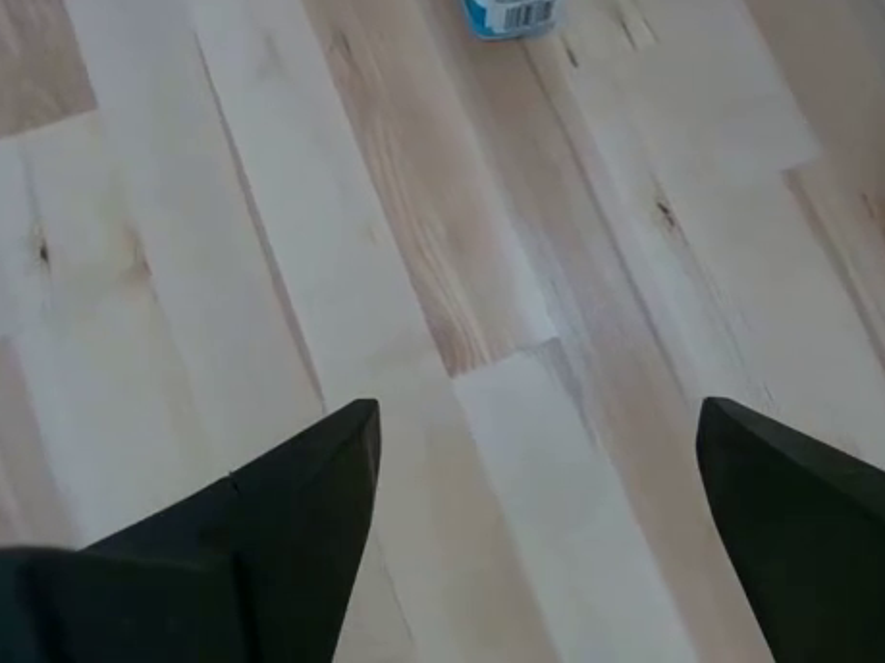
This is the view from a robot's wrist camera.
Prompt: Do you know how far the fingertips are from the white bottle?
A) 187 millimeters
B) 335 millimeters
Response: A) 187 millimeters

